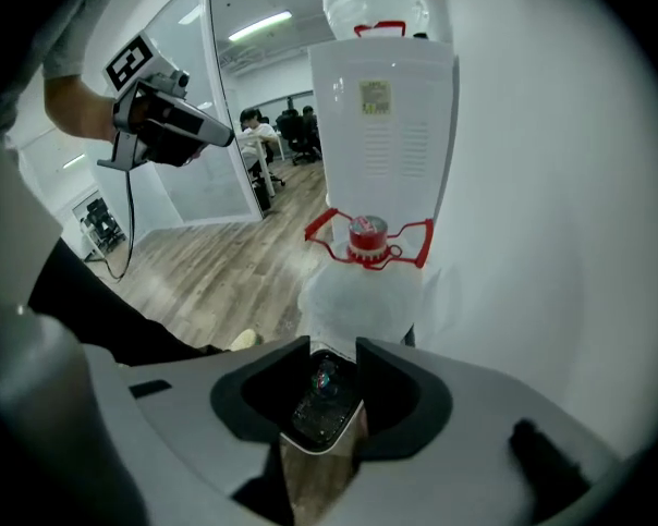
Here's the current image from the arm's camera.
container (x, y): 367,235
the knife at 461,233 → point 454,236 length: no knife in this image
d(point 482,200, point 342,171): 29 centimeters
